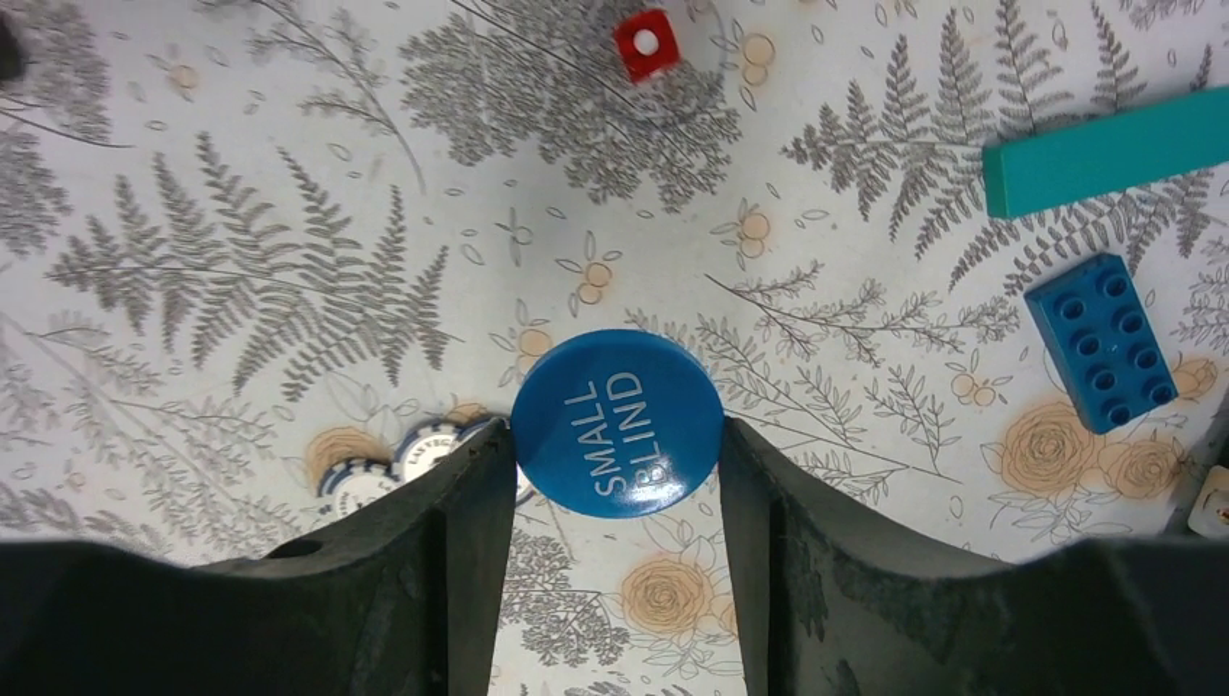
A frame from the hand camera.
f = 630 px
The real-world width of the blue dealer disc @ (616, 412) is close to 4.8 cm.
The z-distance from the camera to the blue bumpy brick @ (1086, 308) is 22.4 cm.
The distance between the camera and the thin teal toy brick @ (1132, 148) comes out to 20.8 cm.
